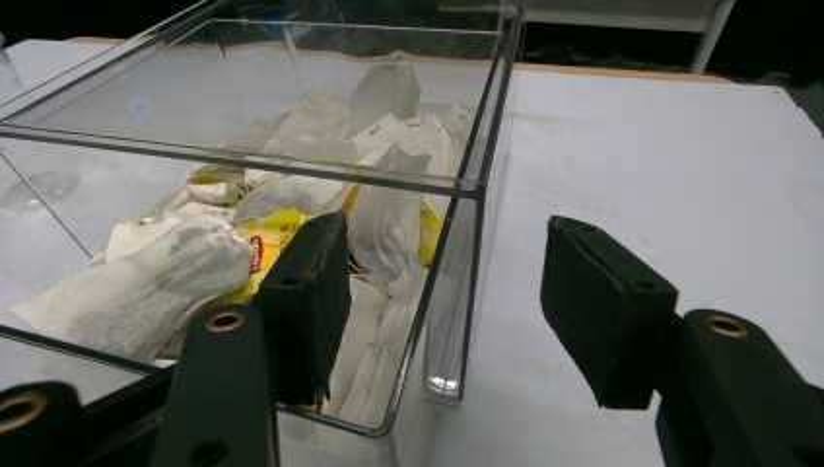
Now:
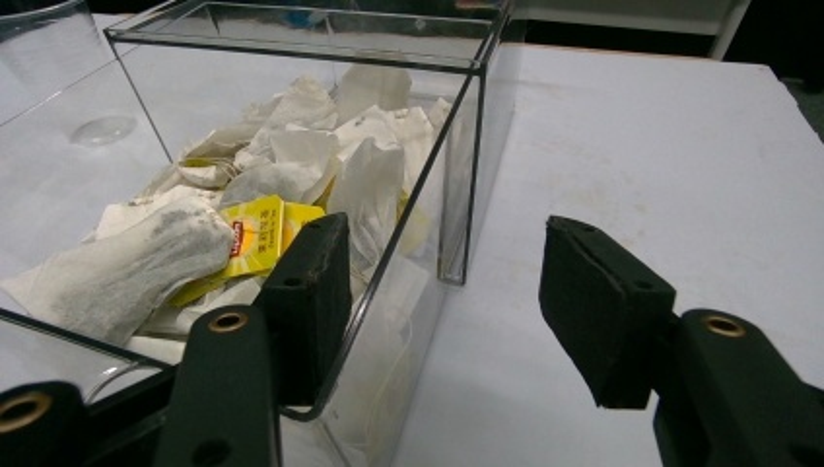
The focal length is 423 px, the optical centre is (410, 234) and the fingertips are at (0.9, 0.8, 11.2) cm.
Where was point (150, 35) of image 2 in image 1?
[33, 129]
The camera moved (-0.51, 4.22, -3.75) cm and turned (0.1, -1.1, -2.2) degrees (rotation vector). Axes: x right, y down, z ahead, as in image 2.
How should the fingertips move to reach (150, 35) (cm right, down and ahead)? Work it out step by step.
In image 1: (33, 129)
Lens distortion: small
With the camera's turn undone = (33, 129) rotated by (-0.1, 1.1, 2.2) degrees = (52, 118)
Disparity in x = 52 - 150 = -98 px
Pixels from centre = 52 - 410 = -358 px
Depth = (focal length × move right - pixels from centre × move ahead) / disparity = (423 × (-0.51) - (-358) × (-3.75)) / (-98) = (-215.73 - 1342.5) / (-98) = -1558.23 / (-98) = 15.9 cm
Right of the camera ≈ -9.9 cm
Down from the camera ≈ -7.6 cm
From the fingertips = (right, down, depth) - fingertips = (-9.9, -7.6, 15.9) - (0.9, 0.8, 11.2) = (-10.8, -8.4, 4.7) cm
Would the fingertips close on that exact spot? no
